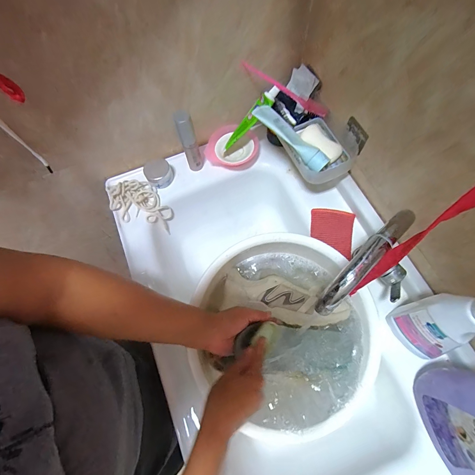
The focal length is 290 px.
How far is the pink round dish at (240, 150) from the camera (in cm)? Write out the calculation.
Endpoints: (204, 150), (259, 149)
Real span ≈ 12.9 cm
Apparent span = sqrt((259 - 204)^2 + (150 - 149)^2) = 55 px
Depth = focal length * real span / apparent span = 290 * 12.9 / 55 = 68.0 cm
